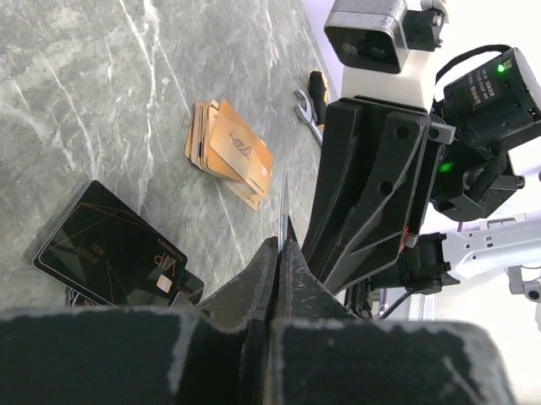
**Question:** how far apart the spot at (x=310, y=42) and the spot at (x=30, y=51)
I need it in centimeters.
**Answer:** 46.9

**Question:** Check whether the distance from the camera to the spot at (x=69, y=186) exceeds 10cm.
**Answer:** yep

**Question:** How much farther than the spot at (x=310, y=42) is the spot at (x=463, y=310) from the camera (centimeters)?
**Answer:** 90.9

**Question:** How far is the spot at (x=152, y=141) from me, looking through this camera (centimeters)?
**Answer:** 26.4

